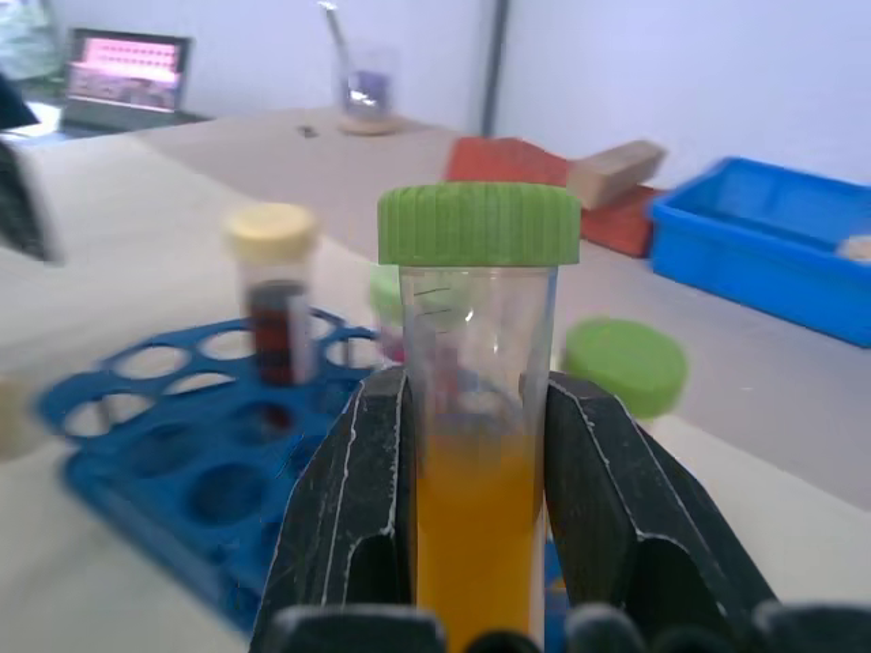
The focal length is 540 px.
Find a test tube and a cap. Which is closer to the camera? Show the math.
Test tube: at (274, 237), depth ~ 20.1 cm
Cap: at (452, 223), depth ~ 7.6 cm
Compare the depths: 7.6 < 20.1
Closer to the camera: cap
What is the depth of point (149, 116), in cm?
97.0
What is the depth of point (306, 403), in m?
0.23
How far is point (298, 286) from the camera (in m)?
0.21
